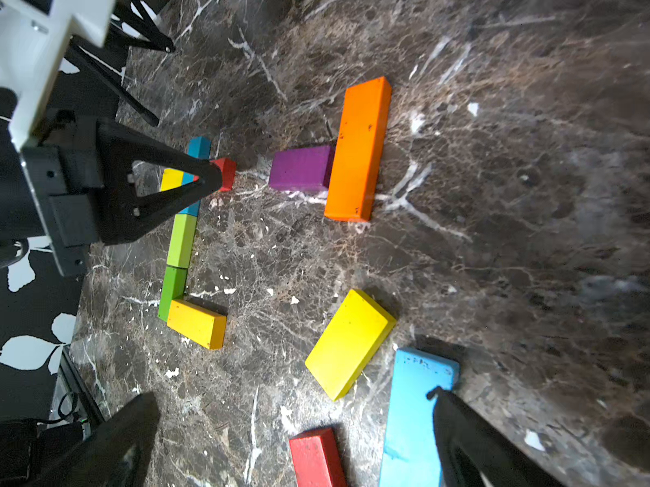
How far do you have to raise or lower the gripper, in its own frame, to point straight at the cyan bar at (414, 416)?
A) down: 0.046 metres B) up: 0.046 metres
A
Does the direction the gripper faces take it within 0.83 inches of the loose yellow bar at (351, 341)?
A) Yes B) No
B
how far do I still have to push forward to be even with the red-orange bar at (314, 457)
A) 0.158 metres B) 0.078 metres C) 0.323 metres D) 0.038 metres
D
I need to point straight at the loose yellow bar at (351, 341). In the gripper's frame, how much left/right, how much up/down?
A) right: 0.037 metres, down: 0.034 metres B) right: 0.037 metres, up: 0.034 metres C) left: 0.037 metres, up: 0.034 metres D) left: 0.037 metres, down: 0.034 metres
A
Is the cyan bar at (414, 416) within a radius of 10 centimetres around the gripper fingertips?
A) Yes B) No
A
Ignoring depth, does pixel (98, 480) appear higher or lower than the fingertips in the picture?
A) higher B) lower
B
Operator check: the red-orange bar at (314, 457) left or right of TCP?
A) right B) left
A
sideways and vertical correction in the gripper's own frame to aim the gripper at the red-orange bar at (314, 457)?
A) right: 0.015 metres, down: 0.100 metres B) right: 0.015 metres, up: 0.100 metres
A
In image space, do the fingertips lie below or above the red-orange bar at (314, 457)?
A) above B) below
A
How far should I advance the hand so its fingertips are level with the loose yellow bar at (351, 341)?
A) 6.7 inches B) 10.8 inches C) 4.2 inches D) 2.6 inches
D
